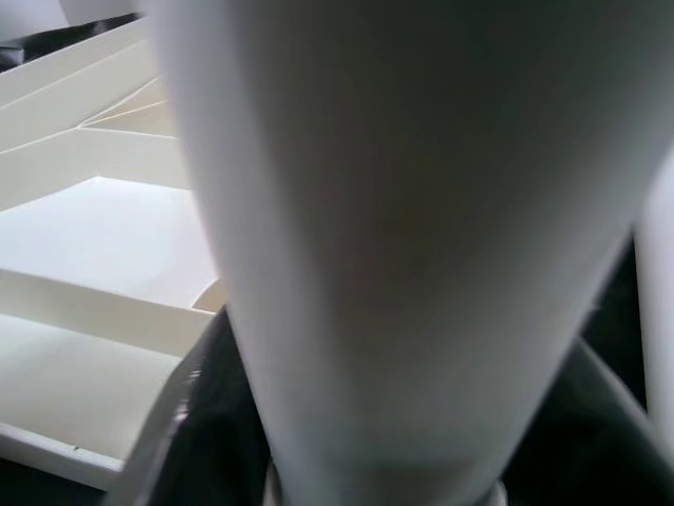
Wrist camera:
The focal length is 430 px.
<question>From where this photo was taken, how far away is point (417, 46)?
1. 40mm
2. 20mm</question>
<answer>1</answer>
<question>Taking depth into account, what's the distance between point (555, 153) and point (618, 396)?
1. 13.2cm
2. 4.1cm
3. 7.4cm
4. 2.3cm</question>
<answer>2</answer>
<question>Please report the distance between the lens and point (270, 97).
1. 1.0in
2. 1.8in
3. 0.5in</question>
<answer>2</answer>
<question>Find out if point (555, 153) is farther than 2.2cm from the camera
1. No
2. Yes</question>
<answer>2</answer>
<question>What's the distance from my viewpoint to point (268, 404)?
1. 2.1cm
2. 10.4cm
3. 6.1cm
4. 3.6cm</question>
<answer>3</answer>
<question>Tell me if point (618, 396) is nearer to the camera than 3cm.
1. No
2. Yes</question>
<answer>1</answer>
